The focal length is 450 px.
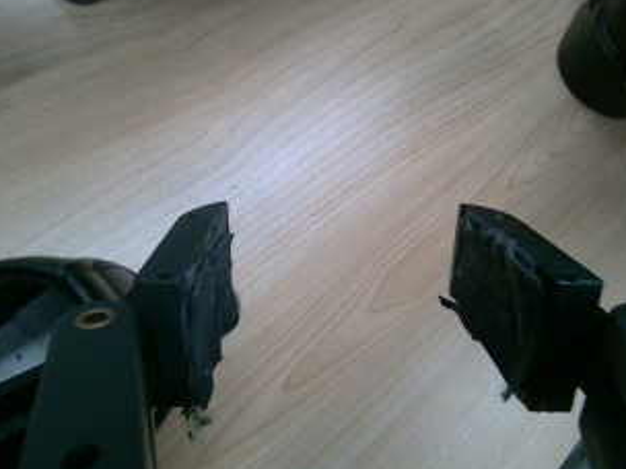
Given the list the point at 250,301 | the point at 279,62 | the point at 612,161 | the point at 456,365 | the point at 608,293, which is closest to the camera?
the point at 250,301

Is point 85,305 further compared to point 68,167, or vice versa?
point 68,167

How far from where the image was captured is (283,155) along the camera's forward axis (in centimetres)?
24.6

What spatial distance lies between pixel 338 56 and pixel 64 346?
256 mm

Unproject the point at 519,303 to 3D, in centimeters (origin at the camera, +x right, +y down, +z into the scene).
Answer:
(3.6, 1.2, 7.9)

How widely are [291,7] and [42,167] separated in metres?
0.18

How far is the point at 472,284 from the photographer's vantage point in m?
0.10

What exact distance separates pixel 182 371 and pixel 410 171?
0.22 m

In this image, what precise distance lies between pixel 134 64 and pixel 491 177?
0.724ft

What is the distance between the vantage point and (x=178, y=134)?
23.2cm

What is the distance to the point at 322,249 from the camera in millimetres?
237

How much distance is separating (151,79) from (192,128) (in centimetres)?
3.6

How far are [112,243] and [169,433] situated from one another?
89mm

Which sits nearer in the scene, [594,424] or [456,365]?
[594,424]

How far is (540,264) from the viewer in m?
0.07

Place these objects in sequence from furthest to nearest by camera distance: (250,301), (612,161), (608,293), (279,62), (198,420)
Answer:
1. (612,161)
2. (608,293)
3. (279,62)
4. (250,301)
5. (198,420)

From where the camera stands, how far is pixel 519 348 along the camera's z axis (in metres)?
0.08

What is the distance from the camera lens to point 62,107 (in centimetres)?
21.8

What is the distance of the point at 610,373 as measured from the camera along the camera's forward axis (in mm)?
67

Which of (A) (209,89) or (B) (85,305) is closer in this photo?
(B) (85,305)

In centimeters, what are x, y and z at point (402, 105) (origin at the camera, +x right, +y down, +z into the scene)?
(5.6, -8.1, 28.1)

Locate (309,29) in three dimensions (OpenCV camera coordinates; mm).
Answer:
(-2, -128, 278)

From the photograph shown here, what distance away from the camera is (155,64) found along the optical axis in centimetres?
24.0
